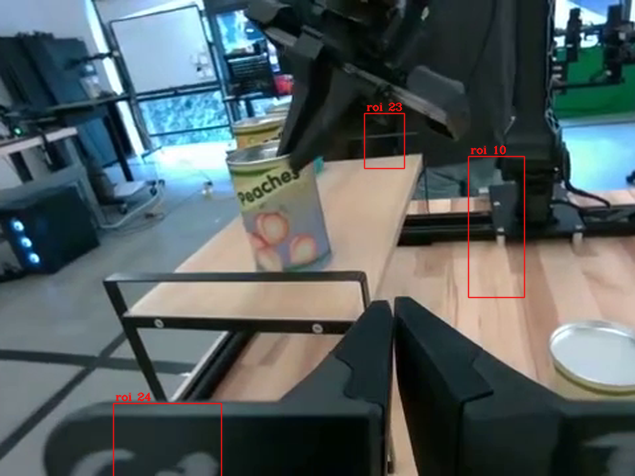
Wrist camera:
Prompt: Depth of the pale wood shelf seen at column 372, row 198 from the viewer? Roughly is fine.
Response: Looks like 0.5 meters.

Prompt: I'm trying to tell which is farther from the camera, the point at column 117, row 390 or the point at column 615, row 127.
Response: Farther: the point at column 615, row 127

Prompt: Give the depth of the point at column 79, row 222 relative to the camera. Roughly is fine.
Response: Its depth is about 3.2 meters.

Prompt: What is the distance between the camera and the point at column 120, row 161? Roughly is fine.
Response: The point at column 120, row 161 sits about 4.0 meters away.

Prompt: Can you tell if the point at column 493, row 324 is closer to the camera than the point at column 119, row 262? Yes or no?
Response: Yes.

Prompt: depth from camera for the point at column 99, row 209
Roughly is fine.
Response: Its depth is about 3.5 meters.

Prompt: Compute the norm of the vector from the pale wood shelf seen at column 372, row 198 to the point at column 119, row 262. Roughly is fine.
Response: Close to 2.9 meters.

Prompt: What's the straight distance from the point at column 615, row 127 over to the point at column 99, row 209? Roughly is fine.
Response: I'd say 4.5 meters.

